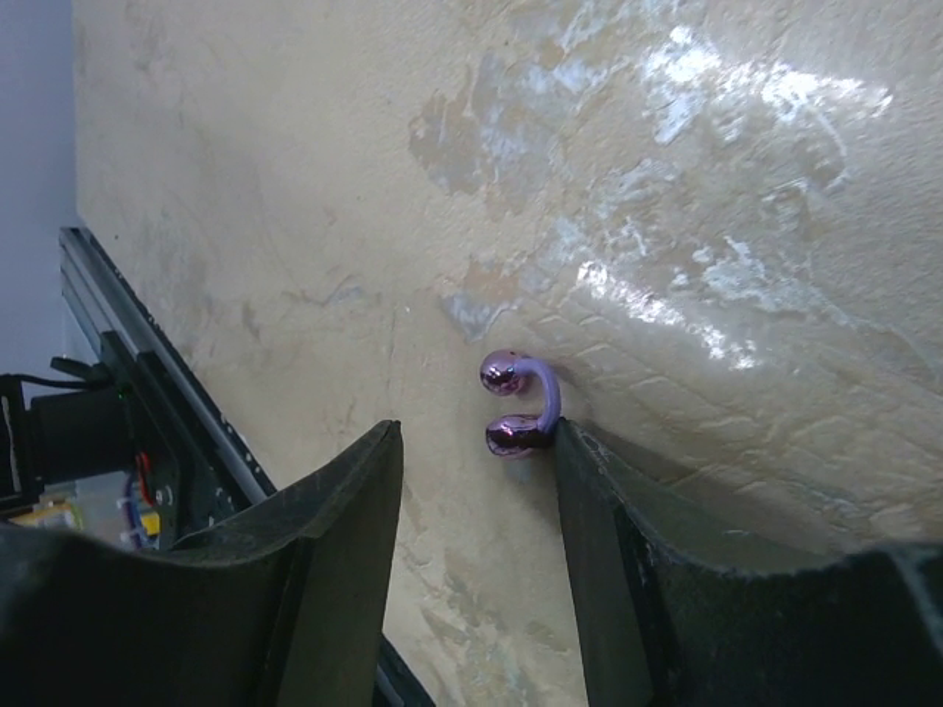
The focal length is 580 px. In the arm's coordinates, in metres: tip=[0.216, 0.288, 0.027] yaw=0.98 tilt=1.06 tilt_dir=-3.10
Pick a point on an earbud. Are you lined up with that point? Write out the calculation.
Earbud: at (512, 435)
Going straight down, the gripper lands at: (506, 426)
Offset right in the picture ≈ 0.002 m
Offset up in the picture ≈ -0.002 m
Picture right, in the arm's axes = (cos(yaw), sin(yaw)) = (cos(0.98), sin(0.98)) = (0.557, 0.830)
Picture up, in the arm's axes = (-sin(yaw), cos(yaw)) = (-0.830, 0.557)
Move = offset right * picture right + offset up * picture up = 0.002 * (0.557, 0.830) + (-0.002) * (-0.830, 0.557) = (0.003, 0.001) m
Goal = tip + move = (0.216, 0.288) + (0.003, 0.001) = (0.219, 0.289) m
Distance to move = sqrt(0.003^2 + 0.001^2) = 0.003 m
Lined up (within 0.02 m)? 0.003 < 0.02, so yes
